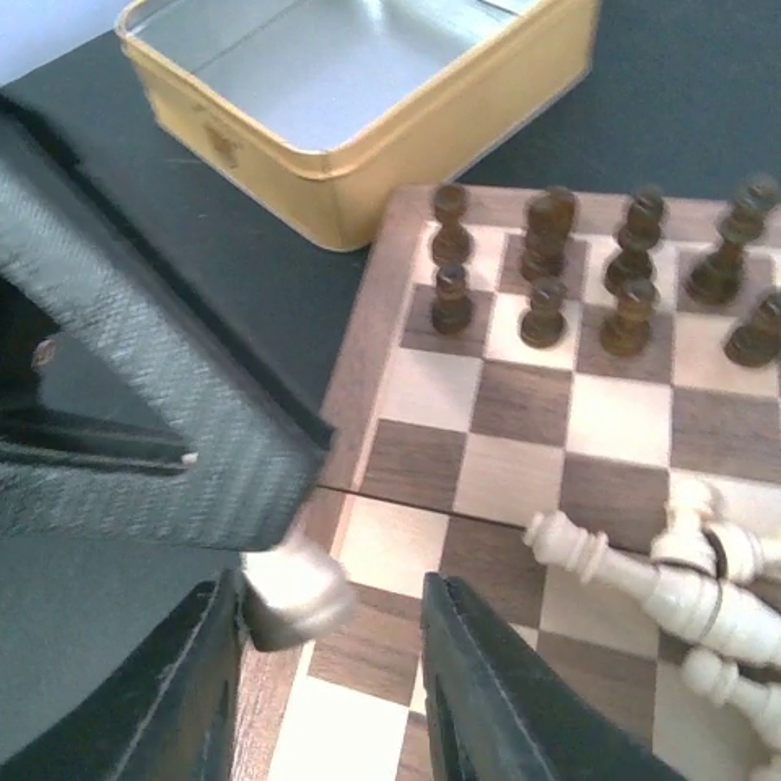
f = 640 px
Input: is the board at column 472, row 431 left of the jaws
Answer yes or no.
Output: no
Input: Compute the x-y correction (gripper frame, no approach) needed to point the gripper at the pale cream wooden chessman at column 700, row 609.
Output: 9.4 cm right and 4.6 cm down
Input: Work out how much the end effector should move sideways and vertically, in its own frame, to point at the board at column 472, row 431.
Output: 4.9 cm right and 3.3 cm down
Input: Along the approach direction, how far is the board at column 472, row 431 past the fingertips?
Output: 11.5 cm
